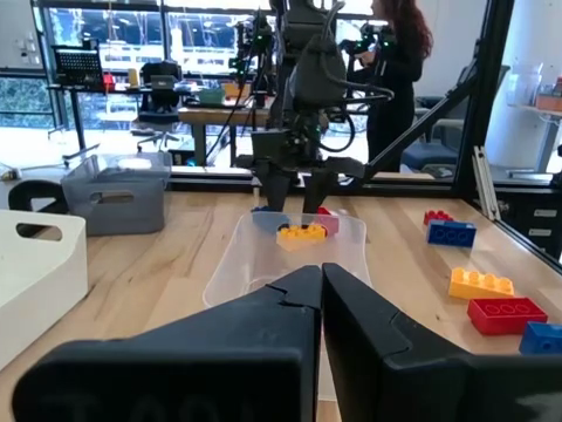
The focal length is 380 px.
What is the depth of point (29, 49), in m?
4.166
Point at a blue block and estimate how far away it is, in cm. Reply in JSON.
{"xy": [550, 339], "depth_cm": 33.3}
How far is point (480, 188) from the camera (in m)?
0.716
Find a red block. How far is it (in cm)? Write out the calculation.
Position in the image: (500, 315)
Opposite edges: (507, 299), (508, 333)
Apparent size = √((508 - 507)² + (333 - 299)²) = 34 px
Physical size ≈ 3.5 cm
Distance = focal length × physical size / apparent size = 380 × 3.5 / 34 = 39.1 cm
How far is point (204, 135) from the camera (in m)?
2.102
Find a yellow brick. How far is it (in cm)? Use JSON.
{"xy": [474, 285], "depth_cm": 43.2}
